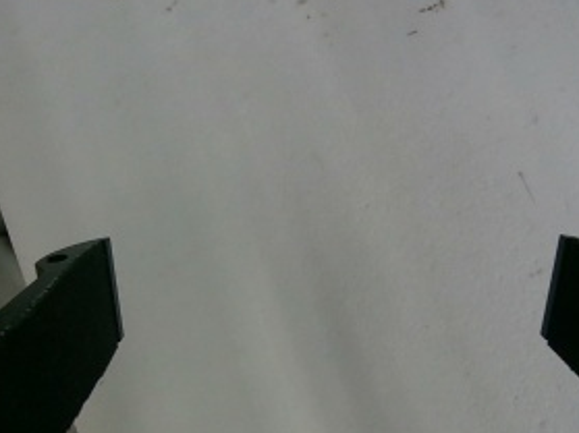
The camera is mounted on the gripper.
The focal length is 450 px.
[request] Give me the depth of the point at (277, 166).
[reply] 21.9 cm.
[request] Give me the depth of the point at (499, 67).
[reply] 21.6 cm.
[request] Give me the depth of the point at (133, 365).
[reply] 21.3 cm.
